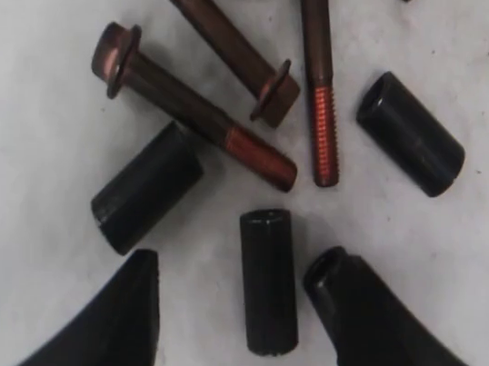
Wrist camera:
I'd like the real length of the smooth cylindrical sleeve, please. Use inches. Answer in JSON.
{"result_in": 1.7}
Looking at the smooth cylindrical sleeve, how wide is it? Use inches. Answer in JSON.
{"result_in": 0.6}
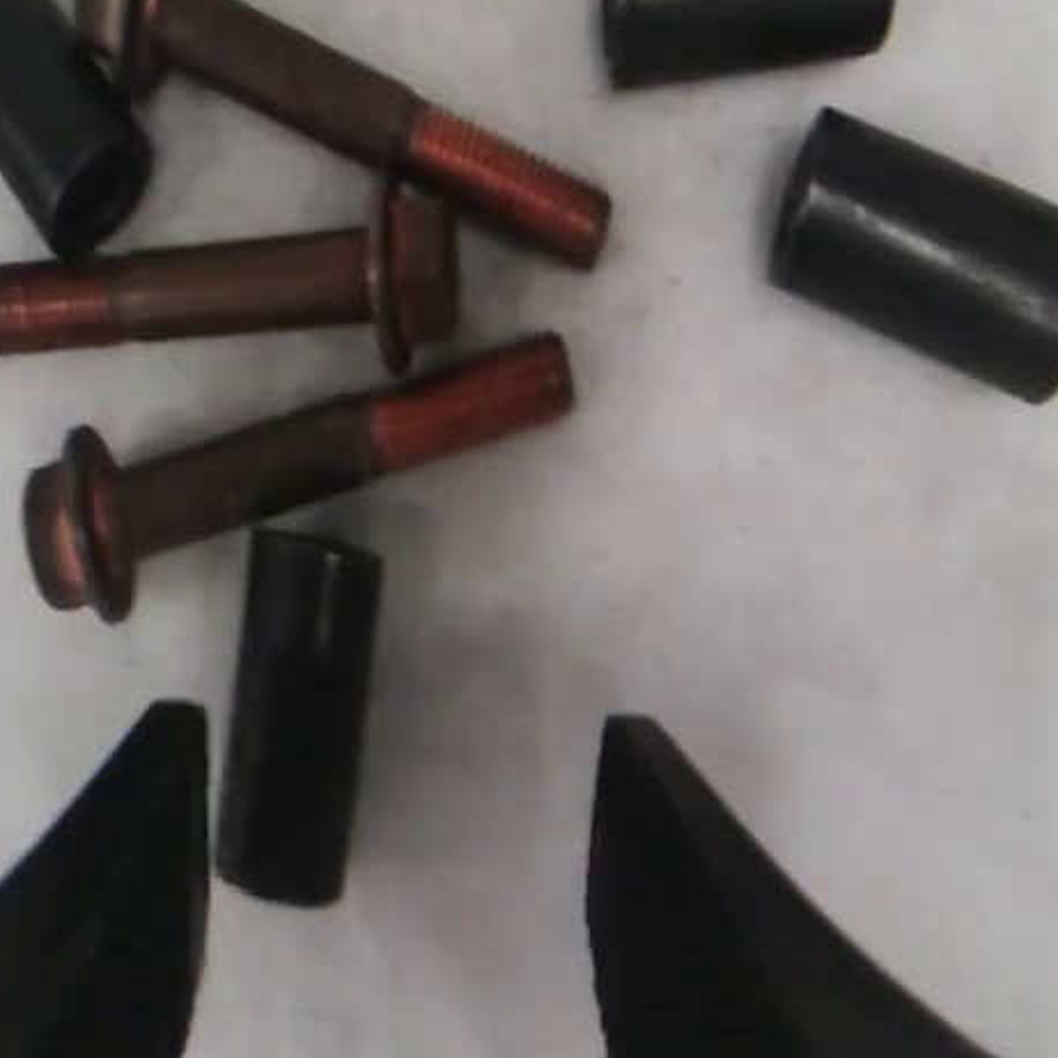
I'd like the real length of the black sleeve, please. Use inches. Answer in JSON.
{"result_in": 1.8}
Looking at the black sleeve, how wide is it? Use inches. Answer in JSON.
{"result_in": 0.7}
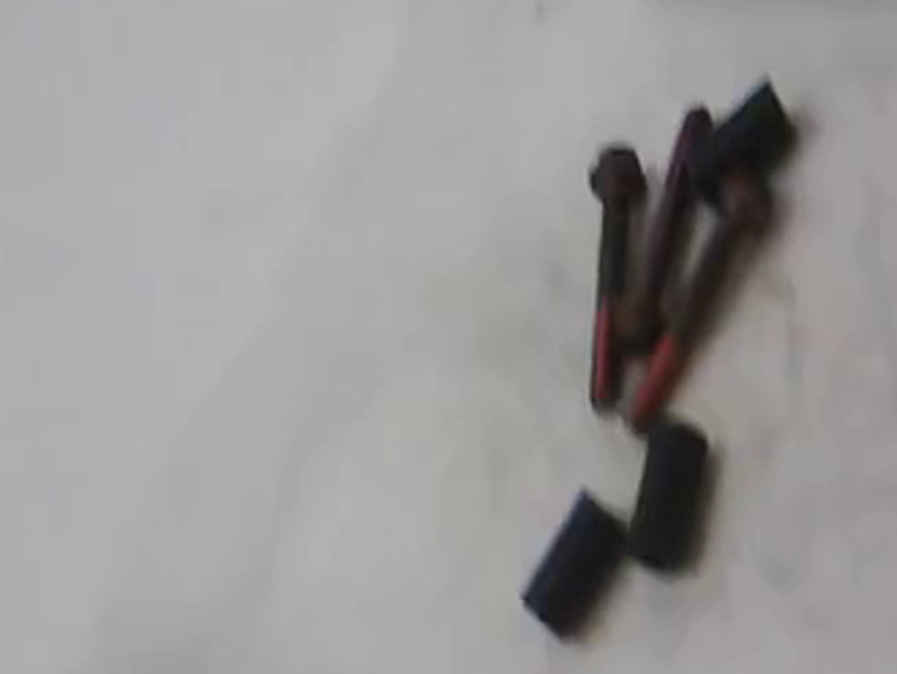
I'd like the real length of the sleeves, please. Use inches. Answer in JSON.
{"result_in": 1.5}
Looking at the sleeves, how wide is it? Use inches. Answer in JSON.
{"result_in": 0.7}
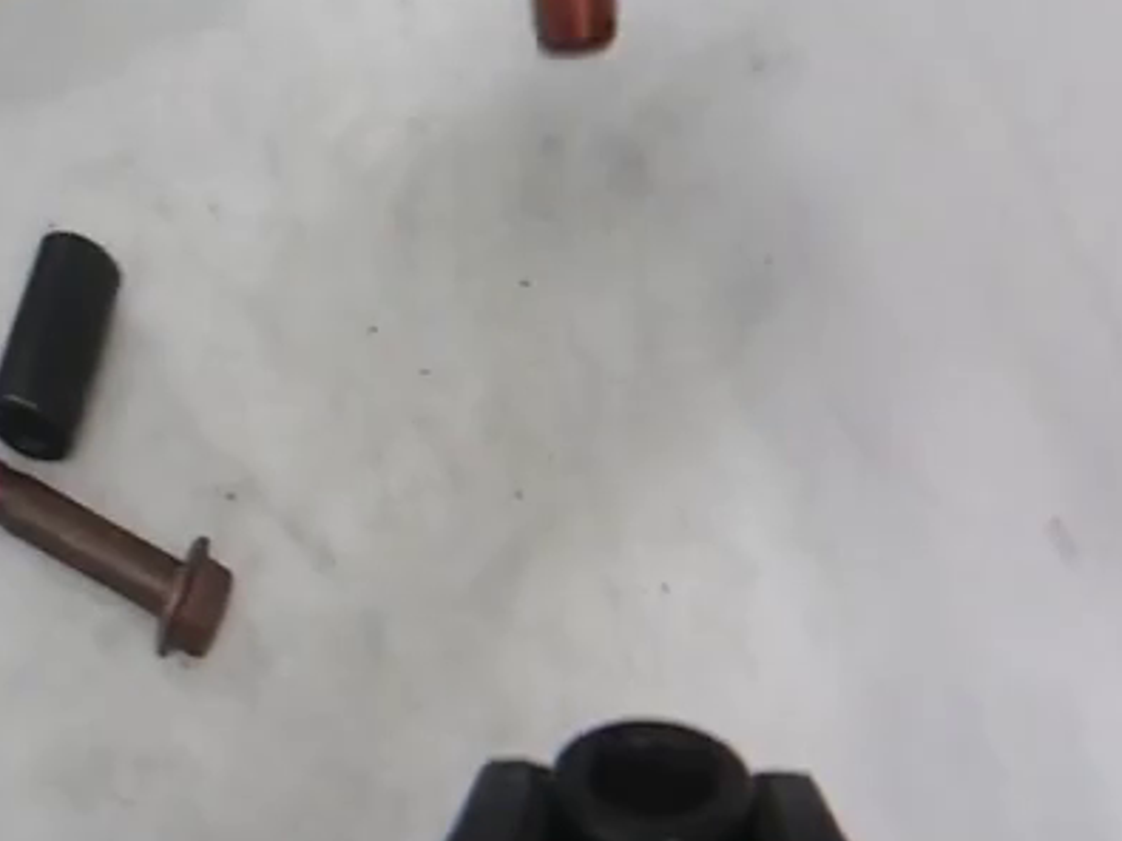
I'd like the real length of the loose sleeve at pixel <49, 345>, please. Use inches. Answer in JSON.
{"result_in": 1.7}
